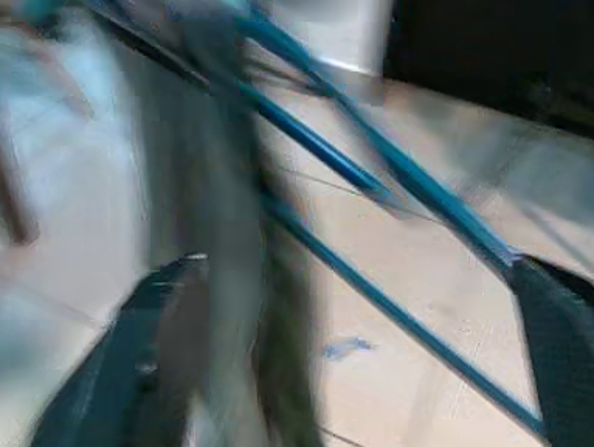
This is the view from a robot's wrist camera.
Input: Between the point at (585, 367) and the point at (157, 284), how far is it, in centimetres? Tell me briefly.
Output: Straight line: 6.2 centimetres.
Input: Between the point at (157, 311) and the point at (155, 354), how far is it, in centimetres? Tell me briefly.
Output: Straight line: 0.8 centimetres.
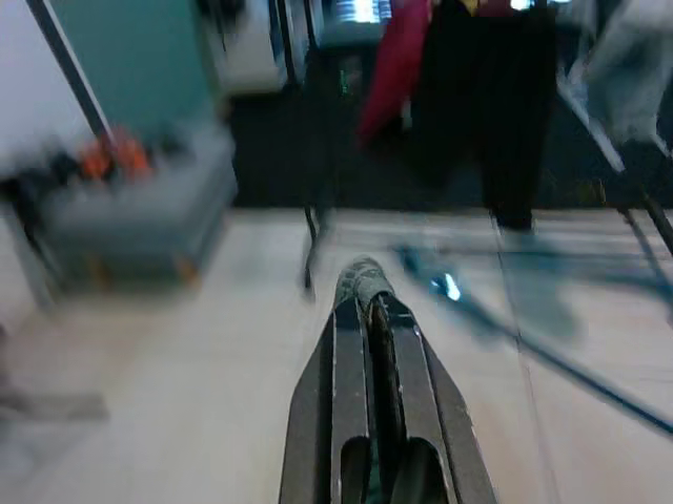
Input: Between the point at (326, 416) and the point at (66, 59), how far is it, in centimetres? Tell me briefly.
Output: Straight line: 161.5 centimetres.
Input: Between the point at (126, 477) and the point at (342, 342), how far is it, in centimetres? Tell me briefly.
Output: Straight line: 102.0 centimetres.
